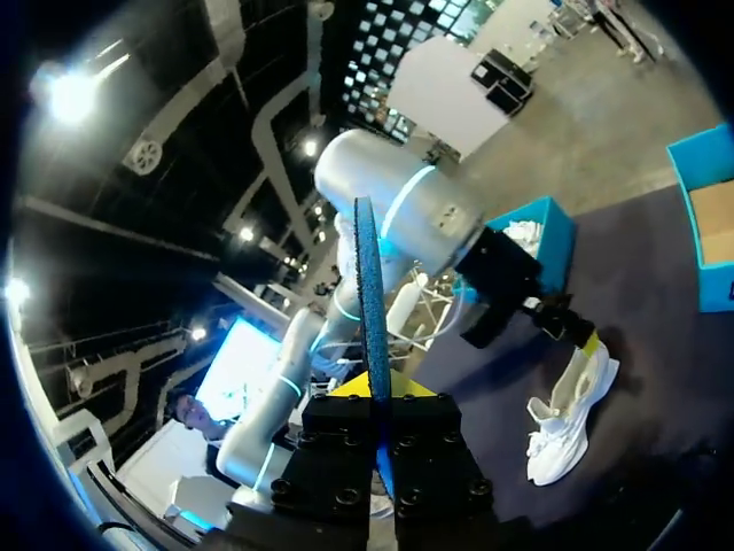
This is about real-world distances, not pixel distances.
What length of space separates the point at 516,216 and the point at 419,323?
2631 millimetres

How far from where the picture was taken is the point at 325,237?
686.0 centimetres

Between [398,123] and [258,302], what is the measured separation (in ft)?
20.855

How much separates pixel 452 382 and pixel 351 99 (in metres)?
7.397

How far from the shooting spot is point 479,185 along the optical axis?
12.454 feet

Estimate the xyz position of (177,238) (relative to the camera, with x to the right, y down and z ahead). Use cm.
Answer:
(-459.9, -98.1, 387.2)

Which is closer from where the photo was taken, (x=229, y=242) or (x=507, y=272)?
(x=507, y=272)

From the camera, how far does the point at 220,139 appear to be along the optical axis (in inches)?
139.50

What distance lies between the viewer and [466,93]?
395.3 centimetres

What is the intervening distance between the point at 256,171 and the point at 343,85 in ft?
11.309

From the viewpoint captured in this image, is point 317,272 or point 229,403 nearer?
point 229,403

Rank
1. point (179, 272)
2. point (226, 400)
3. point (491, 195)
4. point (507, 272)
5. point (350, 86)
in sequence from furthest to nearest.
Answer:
point (350, 86)
point (179, 272)
point (491, 195)
point (226, 400)
point (507, 272)

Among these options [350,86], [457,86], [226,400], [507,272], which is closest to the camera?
[507,272]

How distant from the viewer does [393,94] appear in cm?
477.3

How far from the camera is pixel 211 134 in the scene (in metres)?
3.261

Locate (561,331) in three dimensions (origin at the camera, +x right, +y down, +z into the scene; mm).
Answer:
(177, 49, 188)

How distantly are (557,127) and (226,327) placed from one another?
8.415m

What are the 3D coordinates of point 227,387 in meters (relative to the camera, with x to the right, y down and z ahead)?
(-1.223, 0.829, 1.483)

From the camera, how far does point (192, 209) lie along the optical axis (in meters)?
3.929

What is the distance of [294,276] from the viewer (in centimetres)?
674.4

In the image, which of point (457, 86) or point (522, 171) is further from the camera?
point (457, 86)

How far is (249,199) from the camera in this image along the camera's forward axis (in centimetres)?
541.8

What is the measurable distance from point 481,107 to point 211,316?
28.899ft
